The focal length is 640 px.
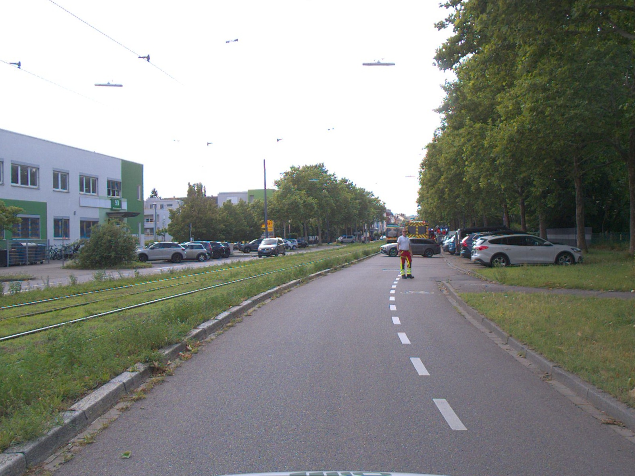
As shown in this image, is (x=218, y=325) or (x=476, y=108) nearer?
(x=218, y=325)

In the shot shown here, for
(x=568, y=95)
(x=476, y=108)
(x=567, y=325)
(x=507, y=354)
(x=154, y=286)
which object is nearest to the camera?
(x=507, y=354)

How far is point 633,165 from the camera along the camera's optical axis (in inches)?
1138

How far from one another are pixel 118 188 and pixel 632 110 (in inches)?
2010

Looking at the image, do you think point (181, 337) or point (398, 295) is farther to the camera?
point (398, 295)

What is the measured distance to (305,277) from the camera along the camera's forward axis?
20.7 m

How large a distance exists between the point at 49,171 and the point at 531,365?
51.0 meters

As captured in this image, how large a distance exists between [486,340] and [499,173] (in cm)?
2051

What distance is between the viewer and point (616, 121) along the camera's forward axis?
101 feet

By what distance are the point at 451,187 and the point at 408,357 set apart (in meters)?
41.4

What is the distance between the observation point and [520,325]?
31.3ft

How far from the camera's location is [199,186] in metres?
79.3

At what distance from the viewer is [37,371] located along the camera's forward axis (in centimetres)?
650

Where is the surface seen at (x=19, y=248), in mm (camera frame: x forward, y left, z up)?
(40911, 19173, -676)

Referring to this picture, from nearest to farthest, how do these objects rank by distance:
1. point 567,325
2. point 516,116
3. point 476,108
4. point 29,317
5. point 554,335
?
point 554,335 < point 567,325 < point 29,317 < point 516,116 < point 476,108

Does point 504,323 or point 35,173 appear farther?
point 35,173

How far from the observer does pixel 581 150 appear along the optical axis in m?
35.3

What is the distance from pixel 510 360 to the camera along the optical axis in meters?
7.78

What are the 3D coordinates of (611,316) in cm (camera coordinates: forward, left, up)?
(1017, -462, -117)

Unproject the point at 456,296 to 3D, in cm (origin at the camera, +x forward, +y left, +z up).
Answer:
(1523, -329, -132)

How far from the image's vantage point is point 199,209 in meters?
75.2

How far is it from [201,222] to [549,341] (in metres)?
70.2

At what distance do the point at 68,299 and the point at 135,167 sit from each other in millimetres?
52804
